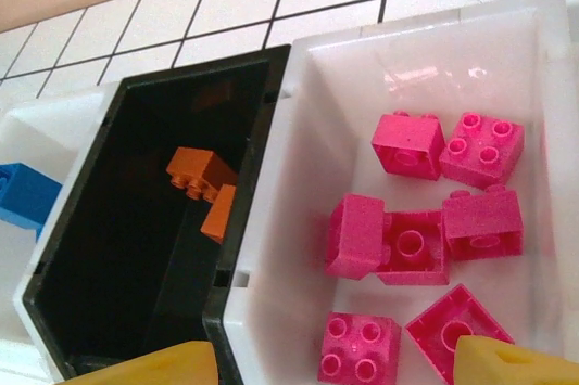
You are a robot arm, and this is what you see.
Relative to my gripper, is the black tray seen at (116, 264) on the left or the right? Reply in plain English.
Answer:
Relative to the gripper, the black tray seen at (116, 264) is on the left.
How far past the fingertips, in the pointing direction, is the black tray seen at (116, 264) (metres)? Reply in plain English.
Answer:
Counting only the direction the gripper points, the black tray seen at (116, 264) is ahead of the jaw tips by 0.137 meters.
